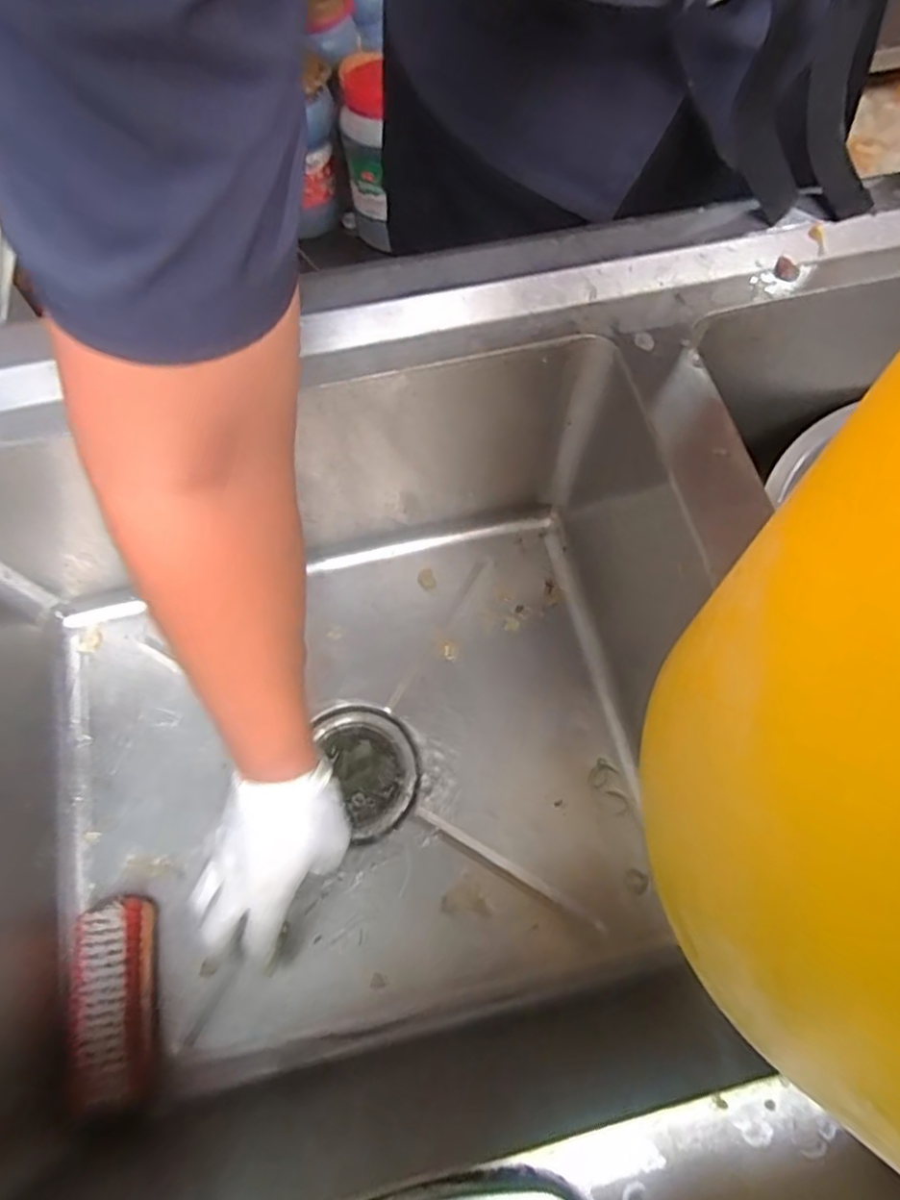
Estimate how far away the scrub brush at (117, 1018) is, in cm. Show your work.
Edge pixels: (113, 897), (113, 1113)
Actual size across the line of sight ~ 16.2 cm
Apparent size = 1113 - 897 = 216 px
Focal length ~ 660 px
Depth = focal length * actual size / apparent size = 660 * 16.2 / 216 = 49.5 cm
